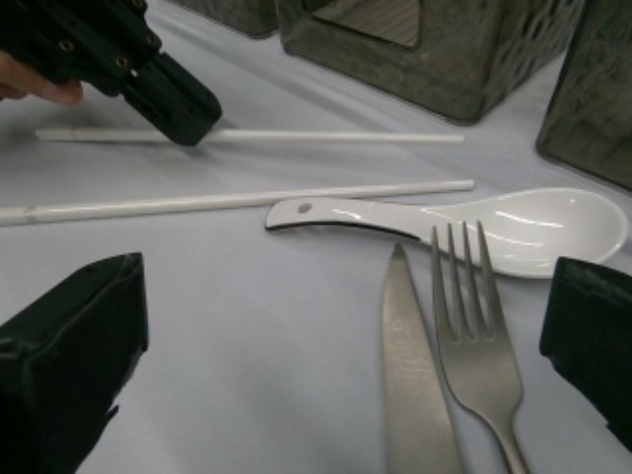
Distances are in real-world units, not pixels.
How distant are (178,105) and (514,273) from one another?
0.162m

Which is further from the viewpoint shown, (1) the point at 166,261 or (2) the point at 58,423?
(1) the point at 166,261

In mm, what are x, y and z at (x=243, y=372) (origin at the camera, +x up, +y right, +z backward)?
(-48, -26, -151)

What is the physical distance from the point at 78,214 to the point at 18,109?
140mm

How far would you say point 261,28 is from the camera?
30.5cm

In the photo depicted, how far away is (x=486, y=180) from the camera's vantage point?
195 mm

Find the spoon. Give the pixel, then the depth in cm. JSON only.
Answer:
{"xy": [514, 224], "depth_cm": 16.9}

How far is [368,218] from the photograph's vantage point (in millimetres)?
173

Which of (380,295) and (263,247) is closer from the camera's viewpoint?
(380,295)

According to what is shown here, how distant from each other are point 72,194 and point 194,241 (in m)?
0.085

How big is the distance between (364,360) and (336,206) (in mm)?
63

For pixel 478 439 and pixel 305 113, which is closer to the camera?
pixel 478 439

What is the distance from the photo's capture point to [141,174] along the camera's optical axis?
0.744 feet

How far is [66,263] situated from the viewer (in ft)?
0.634

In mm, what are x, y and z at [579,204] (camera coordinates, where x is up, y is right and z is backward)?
(12, 95, -159)

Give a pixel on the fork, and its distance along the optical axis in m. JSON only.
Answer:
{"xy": [471, 326], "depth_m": 0.152}

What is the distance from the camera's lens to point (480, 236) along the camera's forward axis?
0.493 feet

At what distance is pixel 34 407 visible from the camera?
0.182 feet

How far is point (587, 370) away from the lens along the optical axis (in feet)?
0.257
